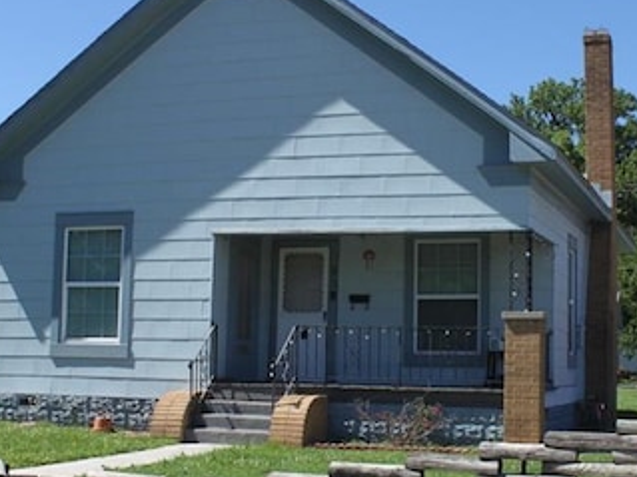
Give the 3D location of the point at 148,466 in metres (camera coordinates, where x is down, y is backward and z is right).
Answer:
(2.58, -11.76, -1.92)

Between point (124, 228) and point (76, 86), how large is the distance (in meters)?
2.49

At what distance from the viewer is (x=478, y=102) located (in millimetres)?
14075

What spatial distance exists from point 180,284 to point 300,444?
353 centimetres

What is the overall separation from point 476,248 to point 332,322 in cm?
257

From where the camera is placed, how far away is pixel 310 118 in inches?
604

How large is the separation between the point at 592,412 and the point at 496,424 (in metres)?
5.04

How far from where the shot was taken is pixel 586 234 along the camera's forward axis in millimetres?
19754

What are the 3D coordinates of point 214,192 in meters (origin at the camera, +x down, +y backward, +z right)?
(-0.70, -15.85, -1.57)

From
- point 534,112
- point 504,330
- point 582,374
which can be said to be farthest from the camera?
point 534,112

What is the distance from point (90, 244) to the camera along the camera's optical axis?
1682 centimetres

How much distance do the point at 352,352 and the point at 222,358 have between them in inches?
79.7

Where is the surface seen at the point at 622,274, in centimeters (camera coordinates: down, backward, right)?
(167, -4724, 1418)

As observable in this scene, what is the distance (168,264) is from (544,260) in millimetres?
5779

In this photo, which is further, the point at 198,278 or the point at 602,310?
the point at 602,310

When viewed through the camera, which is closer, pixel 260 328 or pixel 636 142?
pixel 260 328

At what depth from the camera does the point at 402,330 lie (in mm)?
15749

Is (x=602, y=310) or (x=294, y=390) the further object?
(x=602, y=310)

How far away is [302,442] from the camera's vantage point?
13.8 m

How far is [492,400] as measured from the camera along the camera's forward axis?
1382cm

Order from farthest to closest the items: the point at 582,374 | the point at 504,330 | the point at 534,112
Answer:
the point at 534,112, the point at 582,374, the point at 504,330

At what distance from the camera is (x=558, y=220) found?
16.6 metres

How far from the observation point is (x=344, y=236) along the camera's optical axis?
1655cm
